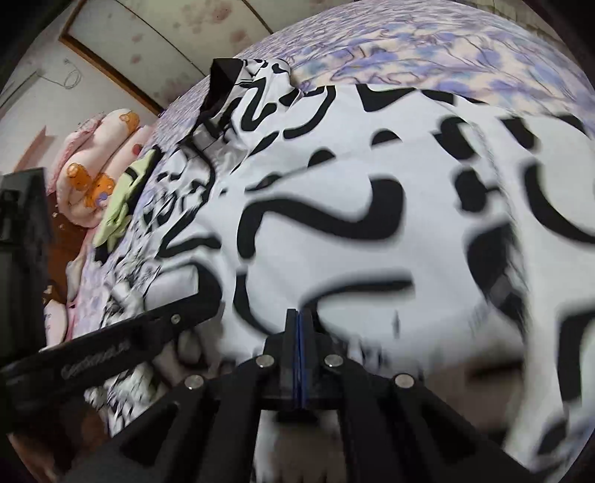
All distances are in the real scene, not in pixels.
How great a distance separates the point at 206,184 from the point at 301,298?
0.18 m

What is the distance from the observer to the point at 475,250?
0.255 feet

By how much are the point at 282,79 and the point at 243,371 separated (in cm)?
25.0

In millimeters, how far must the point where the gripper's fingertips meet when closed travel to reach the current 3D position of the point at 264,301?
24

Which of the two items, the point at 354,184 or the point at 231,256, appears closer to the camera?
the point at 354,184

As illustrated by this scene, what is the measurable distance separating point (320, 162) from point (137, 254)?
273mm

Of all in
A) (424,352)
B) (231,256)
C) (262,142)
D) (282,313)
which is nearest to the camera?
(424,352)

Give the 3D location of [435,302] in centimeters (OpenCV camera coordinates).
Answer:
(5.9, 2.0, 8.3)

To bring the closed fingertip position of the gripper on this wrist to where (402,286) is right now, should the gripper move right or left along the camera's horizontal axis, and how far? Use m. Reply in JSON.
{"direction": "right", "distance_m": 0.046}

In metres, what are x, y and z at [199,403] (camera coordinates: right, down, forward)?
(-0.030, 0.045, 0.053)

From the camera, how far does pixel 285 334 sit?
9.4 centimetres

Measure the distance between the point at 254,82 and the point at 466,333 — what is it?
0.32m

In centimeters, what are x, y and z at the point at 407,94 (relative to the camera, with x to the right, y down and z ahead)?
(7.7, -11.3, 11.7)

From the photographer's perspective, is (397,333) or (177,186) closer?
(397,333)

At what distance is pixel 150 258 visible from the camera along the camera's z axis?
0.738 ft

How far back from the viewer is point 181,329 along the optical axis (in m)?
0.11

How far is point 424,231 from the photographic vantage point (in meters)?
0.10

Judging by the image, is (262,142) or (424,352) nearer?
(424,352)

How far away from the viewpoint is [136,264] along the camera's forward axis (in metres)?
0.24

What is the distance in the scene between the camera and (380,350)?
0.09m

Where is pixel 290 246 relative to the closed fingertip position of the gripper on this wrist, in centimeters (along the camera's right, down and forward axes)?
(-0.6, -4.1, 0.6)

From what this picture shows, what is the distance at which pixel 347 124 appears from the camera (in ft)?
0.45

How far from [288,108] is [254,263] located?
0.477 ft

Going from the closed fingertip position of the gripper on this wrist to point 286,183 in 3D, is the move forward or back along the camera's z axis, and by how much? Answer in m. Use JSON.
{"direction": "forward", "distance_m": 0.027}

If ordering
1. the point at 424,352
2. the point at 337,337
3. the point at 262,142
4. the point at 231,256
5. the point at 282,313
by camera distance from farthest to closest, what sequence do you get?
1. the point at 262,142
2. the point at 231,256
3. the point at 282,313
4. the point at 337,337
5. the point at 424,352

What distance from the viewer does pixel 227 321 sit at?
0.14 meters

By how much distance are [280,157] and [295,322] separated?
12.6 cm
